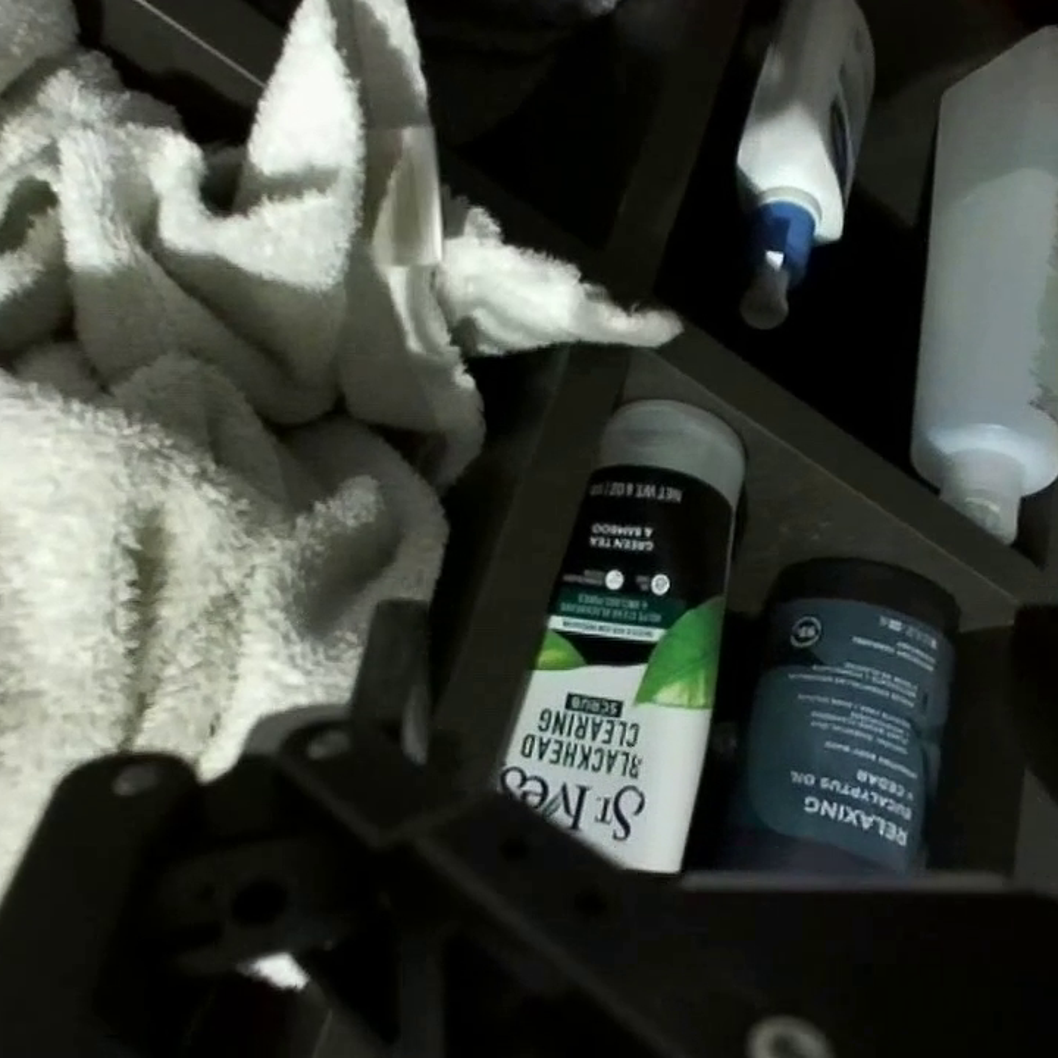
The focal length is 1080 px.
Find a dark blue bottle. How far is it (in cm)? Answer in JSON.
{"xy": [845, 707], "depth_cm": 34.8}
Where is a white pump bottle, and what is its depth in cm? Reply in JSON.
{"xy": [808, 119], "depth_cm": 42.4}
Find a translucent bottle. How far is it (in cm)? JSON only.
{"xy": [1021, 279], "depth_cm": 39.6}
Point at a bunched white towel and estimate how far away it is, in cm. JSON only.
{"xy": [8, 515], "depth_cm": 19.7}
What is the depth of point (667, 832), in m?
0.275
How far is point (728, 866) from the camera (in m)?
0.351
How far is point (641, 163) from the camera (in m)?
0.327
